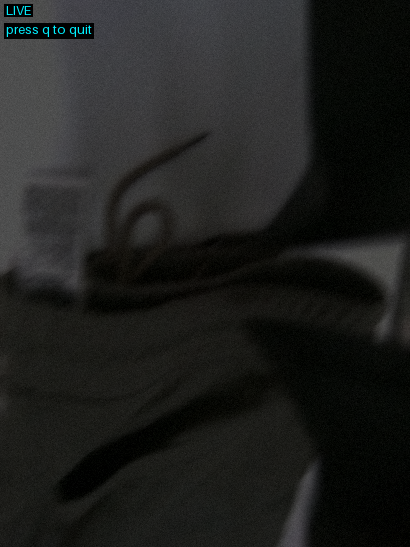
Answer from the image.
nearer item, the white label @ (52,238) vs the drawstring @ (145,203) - the white label
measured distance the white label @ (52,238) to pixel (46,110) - 5.7 centimeters
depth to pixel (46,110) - 15.1 centimeters
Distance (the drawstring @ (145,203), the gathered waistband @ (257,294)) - 7.7 centimeters
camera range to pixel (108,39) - 15.4 centimeters
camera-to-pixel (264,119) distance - 20.6 centimeters
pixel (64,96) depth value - 15.2 centimeters
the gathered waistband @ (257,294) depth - 16.6 centimeters
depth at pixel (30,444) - 15.3 centimeters
